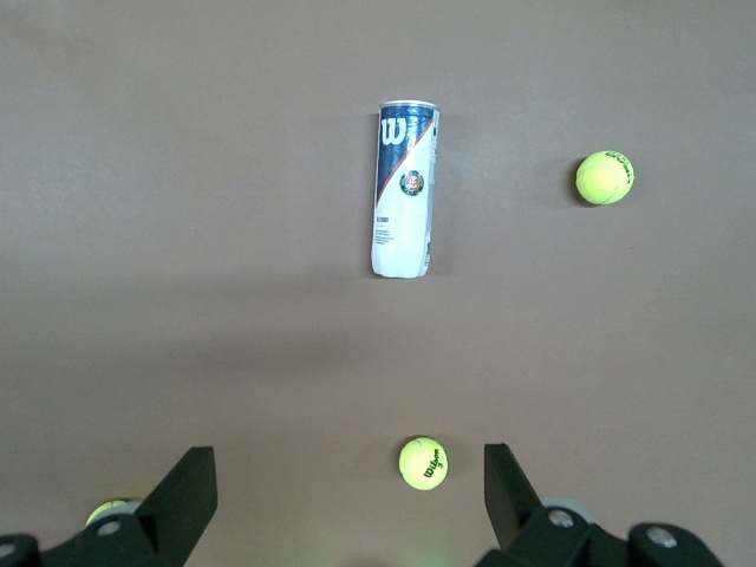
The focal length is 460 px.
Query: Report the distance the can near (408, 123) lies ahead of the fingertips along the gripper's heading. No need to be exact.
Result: 39 cm
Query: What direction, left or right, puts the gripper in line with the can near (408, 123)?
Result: right
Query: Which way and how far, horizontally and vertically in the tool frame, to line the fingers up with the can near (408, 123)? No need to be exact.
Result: 5 cm to the right and 20 cm up
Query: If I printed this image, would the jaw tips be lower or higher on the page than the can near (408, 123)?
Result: lower
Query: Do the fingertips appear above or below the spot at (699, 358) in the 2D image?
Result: below
